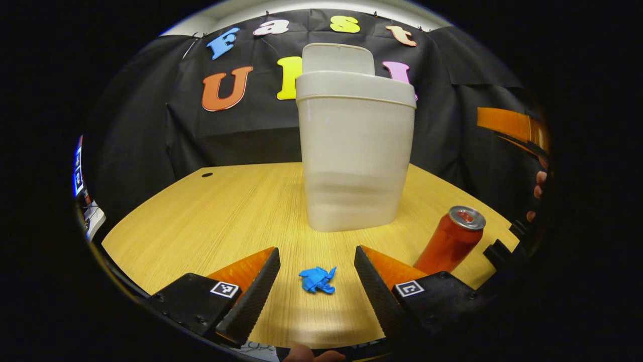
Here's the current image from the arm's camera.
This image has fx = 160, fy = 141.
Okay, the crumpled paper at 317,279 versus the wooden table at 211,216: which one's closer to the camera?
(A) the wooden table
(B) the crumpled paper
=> (B)
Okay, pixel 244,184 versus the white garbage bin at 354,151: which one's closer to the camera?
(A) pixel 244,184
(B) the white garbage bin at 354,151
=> (B)
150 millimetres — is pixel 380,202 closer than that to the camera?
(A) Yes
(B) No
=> (B)
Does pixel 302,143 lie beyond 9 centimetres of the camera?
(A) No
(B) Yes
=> (B)
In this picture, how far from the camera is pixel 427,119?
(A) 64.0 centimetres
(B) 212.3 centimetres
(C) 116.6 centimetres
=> (A)
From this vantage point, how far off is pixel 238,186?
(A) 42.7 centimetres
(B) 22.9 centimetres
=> (A)
